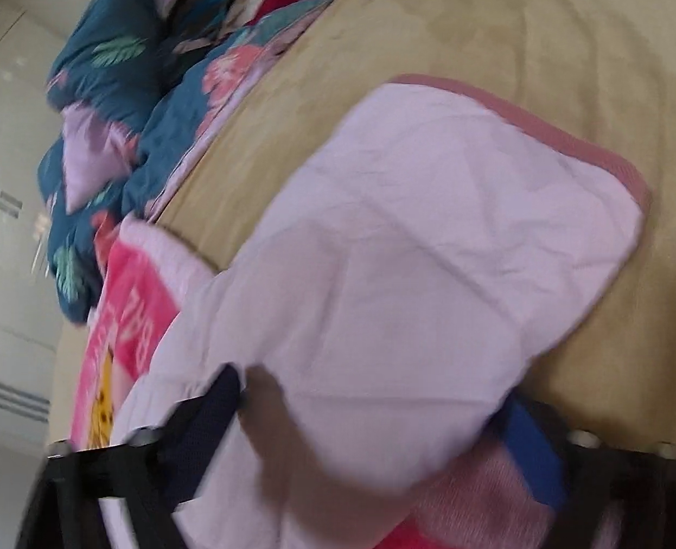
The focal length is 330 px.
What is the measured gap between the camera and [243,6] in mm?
627

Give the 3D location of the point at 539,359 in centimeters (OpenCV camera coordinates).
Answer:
(6.2, 2.7, 8.7)

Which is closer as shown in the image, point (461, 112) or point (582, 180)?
point (582, 180)

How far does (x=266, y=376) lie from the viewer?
0.396 feet

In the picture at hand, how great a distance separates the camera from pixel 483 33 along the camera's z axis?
166mm

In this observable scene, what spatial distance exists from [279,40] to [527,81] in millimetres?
385

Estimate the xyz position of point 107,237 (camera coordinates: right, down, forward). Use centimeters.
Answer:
(-40.4, -6.5, 47.8)

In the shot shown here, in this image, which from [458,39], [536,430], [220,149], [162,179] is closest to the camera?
[536,430]

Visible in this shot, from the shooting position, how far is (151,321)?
0.877 ft

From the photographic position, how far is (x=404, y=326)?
101 millimetres

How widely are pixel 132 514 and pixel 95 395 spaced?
0.456 meters

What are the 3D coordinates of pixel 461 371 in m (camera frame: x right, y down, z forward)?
(0.035, 0.028, 0.087)

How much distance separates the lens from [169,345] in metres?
0.174

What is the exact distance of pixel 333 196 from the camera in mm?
147

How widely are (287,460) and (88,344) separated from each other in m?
0.567

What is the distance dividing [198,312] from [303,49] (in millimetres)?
344

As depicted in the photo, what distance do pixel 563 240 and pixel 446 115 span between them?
0.071m

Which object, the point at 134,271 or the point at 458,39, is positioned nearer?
the point at 458,39

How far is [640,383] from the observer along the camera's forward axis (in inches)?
2.48

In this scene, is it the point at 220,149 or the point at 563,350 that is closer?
the point at 563,350

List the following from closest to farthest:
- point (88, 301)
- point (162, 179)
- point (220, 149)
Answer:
1. point (220, 149)
2. point (162, 179)
3. point (88, 301)

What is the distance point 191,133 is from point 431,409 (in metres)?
0.467

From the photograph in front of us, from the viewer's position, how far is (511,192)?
0.315 feet
